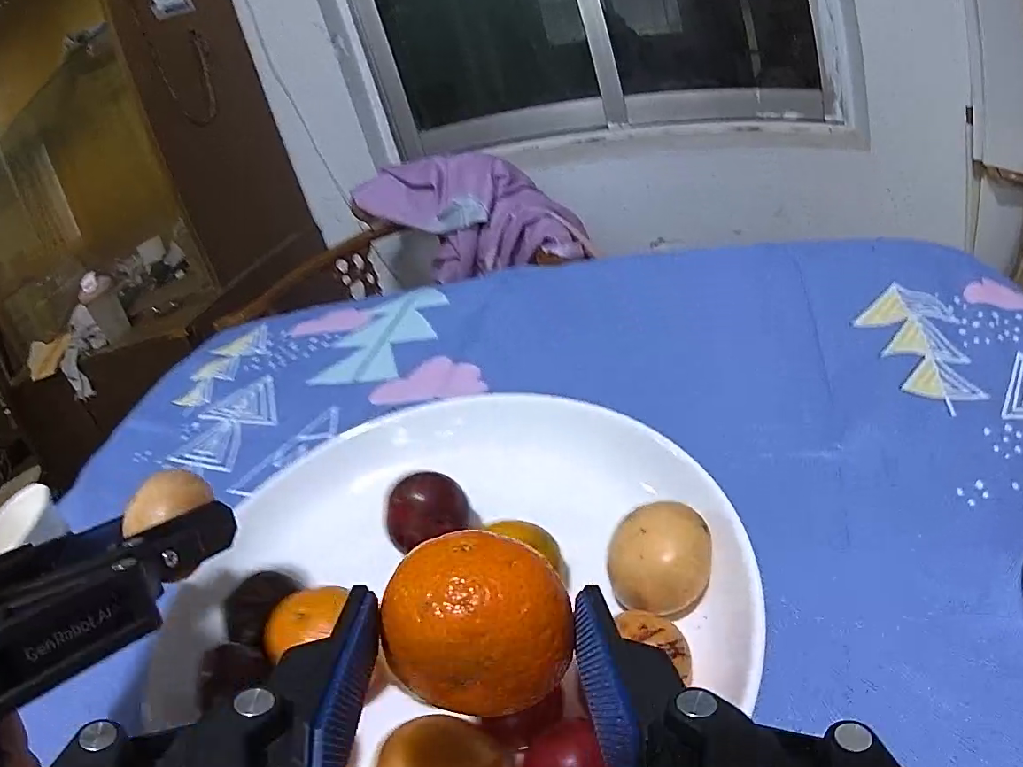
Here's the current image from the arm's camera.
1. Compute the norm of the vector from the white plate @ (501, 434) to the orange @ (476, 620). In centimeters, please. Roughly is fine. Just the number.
18
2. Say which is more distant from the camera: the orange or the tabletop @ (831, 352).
tabletop
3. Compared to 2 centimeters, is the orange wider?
Yep.
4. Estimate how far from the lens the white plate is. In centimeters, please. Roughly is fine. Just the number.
28
